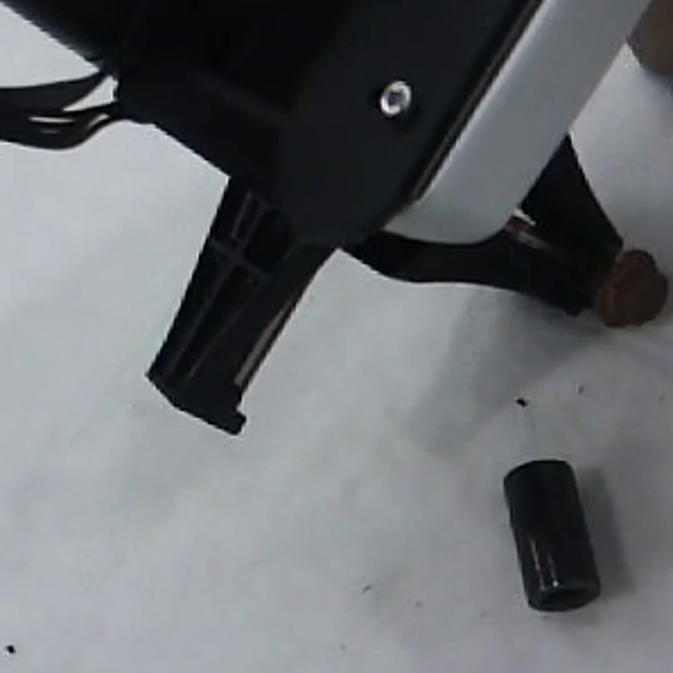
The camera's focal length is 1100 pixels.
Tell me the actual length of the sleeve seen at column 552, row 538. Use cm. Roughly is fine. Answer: About 4 cm.
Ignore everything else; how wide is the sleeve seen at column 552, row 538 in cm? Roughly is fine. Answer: About 2 cm.
